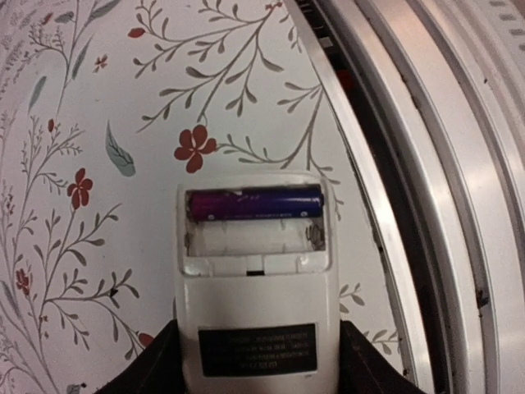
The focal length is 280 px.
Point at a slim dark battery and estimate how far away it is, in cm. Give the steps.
Pixel: (276, 203)
Edges: (188, 206), (323, 201)
Size in the image = √((323 − 188)² + (206 − 201)²) = 135 px
Real size ≈ 4.3 cm
Depth = focal length × real size ÷ size in the image = 280 × 4.3 ÷ 135 = 8.9 cm
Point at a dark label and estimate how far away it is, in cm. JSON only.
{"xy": [276, 350], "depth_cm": 7.7}
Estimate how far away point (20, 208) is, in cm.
12.1
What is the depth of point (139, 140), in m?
0.115
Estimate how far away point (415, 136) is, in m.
0.100
